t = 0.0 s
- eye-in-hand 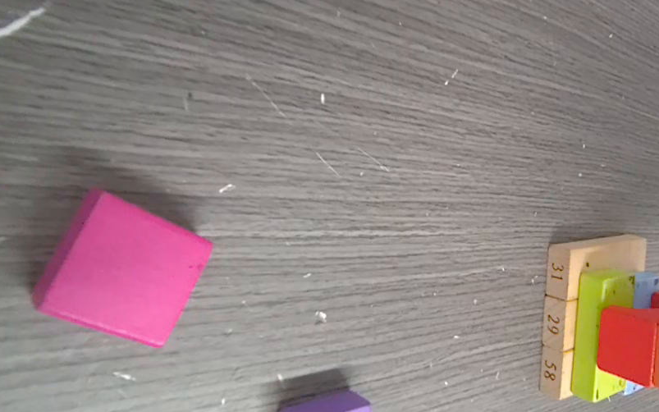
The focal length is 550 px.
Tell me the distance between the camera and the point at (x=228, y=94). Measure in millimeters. Approx. 179 mm.
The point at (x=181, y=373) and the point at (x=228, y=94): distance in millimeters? Approx. 79 mm.
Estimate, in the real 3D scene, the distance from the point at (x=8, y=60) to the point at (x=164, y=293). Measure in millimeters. Approx. 61 mm.
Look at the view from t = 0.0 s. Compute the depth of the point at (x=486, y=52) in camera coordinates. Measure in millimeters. Approx. 228 mm.
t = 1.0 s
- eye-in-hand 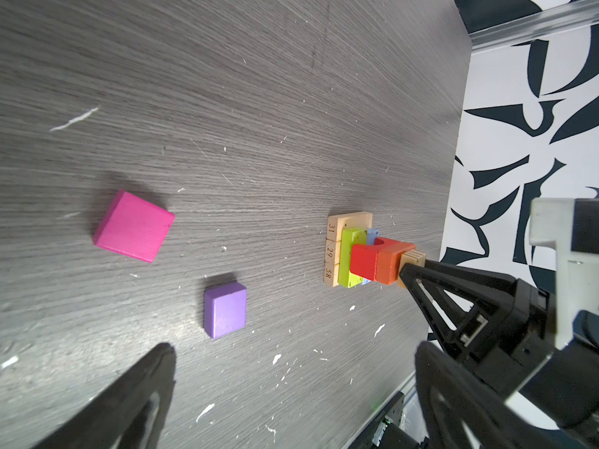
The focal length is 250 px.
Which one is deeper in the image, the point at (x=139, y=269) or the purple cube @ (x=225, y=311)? The purple cube @ (x=225, y=311).
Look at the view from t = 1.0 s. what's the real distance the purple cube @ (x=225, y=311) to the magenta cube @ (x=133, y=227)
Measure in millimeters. Approx. 85 mm.
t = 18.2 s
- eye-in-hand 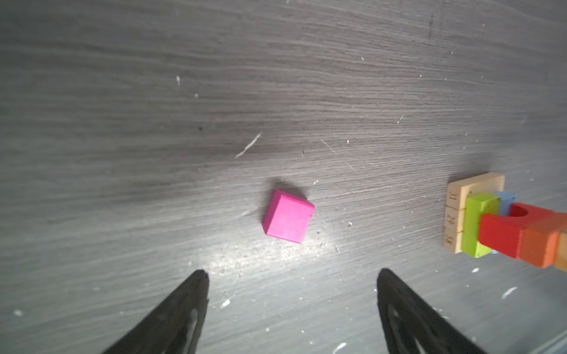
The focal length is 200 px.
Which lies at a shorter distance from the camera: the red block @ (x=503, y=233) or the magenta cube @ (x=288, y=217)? The magenta cube.
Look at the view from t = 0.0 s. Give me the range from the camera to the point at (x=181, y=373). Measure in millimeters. Approx. 179 mm.
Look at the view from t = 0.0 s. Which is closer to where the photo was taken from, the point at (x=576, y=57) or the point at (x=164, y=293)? The point at (x=164, y=293).
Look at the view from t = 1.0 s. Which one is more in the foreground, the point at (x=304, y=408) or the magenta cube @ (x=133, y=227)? The magenta cube @ (x=133, y=227).
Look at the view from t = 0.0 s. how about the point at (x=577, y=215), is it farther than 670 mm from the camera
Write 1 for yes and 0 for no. 0
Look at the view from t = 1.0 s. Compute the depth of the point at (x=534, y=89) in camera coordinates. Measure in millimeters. Approx. 546 mm.
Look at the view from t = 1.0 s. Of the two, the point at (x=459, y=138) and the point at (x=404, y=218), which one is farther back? The point at (x=459, y=138).
